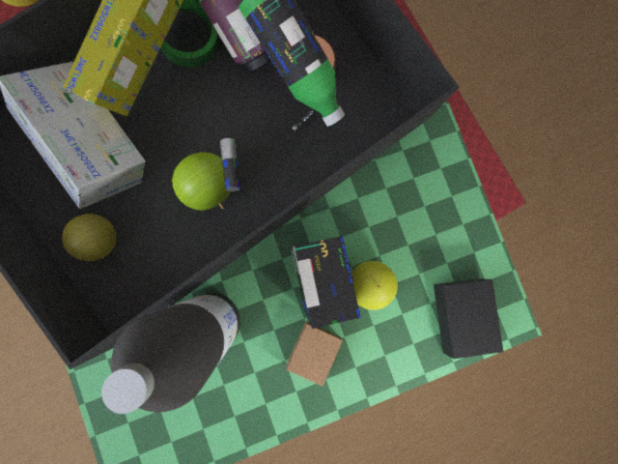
The spot at (162, 90): how much farther than the battery seen at (230, 164) (cm)? Just the number. 8.3
The spot at (163, 121): how much farther than the ball seen at (89, 237) (cm)? Just the number. 8.3
The spot at (394, 408): how much farther than the spot at (152, 258) (cm)? Just the number. 60.4
The spot at (540, 461): how much farther than the box seen at (325, 282) (cm)? Just the number. 75.0
The spot at (531, 419): how much farther than the spot at (20, 217) (cm)? Just the number. 65.0
